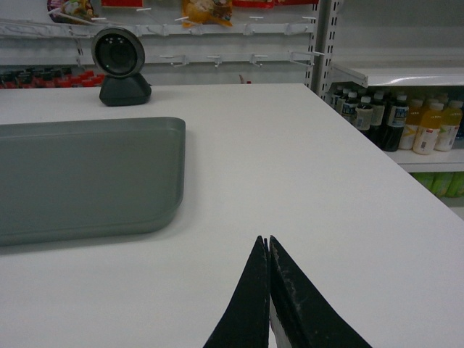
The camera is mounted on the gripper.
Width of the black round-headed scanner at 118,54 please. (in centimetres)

7.7 cm

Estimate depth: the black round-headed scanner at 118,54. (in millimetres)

546 mm

